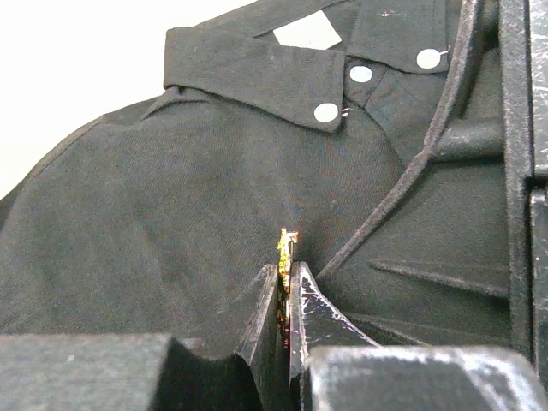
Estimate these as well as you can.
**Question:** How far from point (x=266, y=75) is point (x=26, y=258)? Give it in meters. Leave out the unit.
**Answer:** 0.136

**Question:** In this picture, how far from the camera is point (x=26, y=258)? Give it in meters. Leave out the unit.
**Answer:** 0.152

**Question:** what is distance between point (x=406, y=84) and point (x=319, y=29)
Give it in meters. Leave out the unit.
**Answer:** 0.062

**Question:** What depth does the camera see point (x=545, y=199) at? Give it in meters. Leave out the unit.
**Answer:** 0.068

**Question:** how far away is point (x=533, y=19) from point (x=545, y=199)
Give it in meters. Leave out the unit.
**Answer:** 0.036

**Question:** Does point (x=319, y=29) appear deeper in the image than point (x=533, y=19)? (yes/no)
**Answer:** Yes

